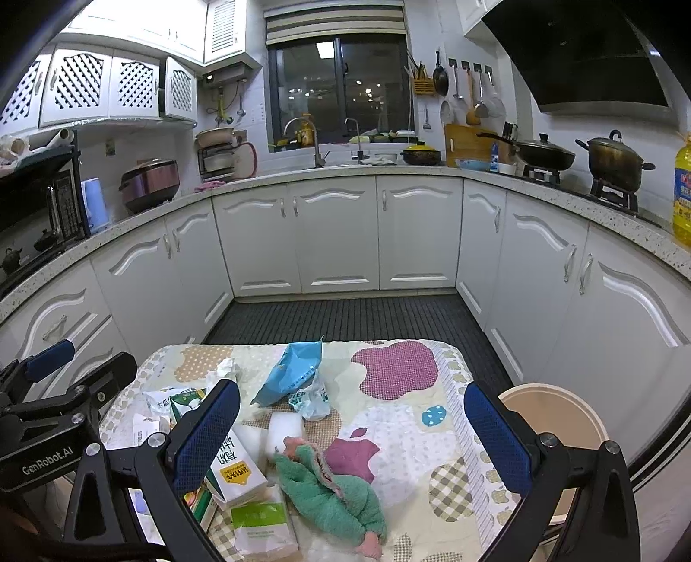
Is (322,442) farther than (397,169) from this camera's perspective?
No

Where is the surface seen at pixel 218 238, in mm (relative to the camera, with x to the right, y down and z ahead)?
(-757, -401, 1395)

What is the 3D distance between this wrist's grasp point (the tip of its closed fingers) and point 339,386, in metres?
0.244

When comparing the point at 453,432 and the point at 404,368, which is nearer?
the point at 453,432

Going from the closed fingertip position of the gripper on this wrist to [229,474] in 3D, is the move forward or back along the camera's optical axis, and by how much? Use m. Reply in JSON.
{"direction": "forward", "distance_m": 0.051}

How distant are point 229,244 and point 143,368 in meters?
1.190

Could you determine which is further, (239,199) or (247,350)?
(239,199)

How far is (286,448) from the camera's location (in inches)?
9.23

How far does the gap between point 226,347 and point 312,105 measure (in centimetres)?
193.3

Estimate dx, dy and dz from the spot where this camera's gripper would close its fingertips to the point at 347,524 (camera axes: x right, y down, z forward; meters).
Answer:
(-0.001, 0.145, 0.039)

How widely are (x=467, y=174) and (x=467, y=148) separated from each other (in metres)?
0.367

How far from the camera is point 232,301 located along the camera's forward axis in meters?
1.624

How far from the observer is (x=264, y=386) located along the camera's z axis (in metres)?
0.297

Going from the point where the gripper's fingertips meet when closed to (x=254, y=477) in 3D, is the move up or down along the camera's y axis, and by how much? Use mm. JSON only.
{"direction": "down", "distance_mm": 114}

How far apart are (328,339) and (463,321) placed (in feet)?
2.301

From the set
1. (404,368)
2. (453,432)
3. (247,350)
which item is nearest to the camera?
(453,432)

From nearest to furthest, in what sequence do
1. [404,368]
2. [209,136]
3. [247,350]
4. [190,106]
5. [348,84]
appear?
[404,368], [247,350], [190,106], [209,136], [348,84]

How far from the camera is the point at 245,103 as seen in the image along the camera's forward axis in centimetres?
141.3

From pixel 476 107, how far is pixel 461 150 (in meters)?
0.340

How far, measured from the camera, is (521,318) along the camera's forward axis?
80.6 cm

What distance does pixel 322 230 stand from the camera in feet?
4.554

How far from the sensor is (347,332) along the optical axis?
1316 millimetres

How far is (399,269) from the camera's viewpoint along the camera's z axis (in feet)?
4.912

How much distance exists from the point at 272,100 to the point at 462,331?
80.23 inches

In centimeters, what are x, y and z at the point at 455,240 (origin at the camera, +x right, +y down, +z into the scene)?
(60.9, -37.3, 138.2)

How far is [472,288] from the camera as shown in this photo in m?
1.269

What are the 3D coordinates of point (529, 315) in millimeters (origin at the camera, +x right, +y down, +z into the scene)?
(618, 30, 756)
